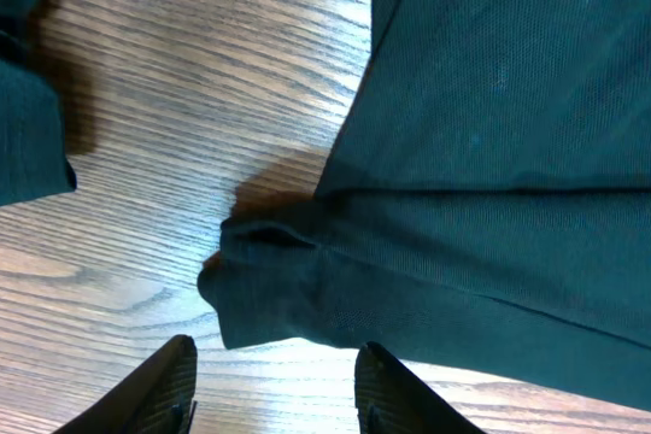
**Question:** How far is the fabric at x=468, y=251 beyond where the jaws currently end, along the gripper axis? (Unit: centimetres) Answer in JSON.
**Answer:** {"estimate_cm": 5.8}

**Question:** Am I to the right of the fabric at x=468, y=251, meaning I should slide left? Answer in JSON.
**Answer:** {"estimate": false}

